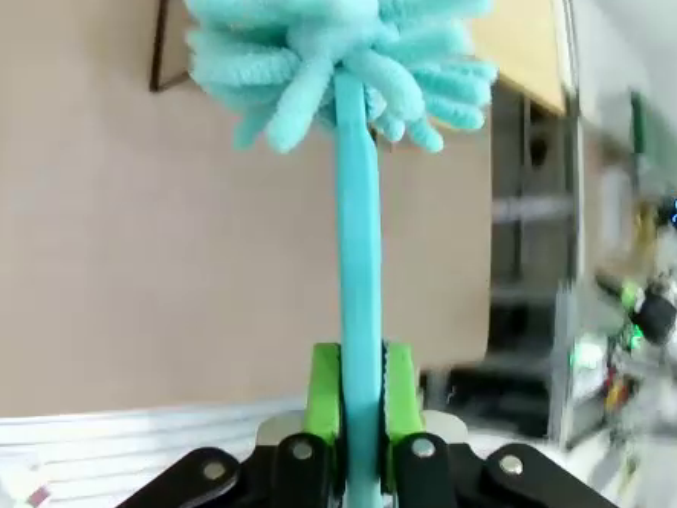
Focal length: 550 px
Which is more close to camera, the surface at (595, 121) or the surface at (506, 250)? The surface at (595, 121).
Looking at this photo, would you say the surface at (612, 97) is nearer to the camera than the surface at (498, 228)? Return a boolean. True
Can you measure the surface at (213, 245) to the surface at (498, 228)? About 270 centimetres.
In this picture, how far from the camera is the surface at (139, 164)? About 63 centimetres.
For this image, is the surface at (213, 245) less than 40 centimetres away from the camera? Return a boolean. False
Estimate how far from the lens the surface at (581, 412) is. About 209 centimetres.
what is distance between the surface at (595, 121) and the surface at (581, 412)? About 118 centimetres.
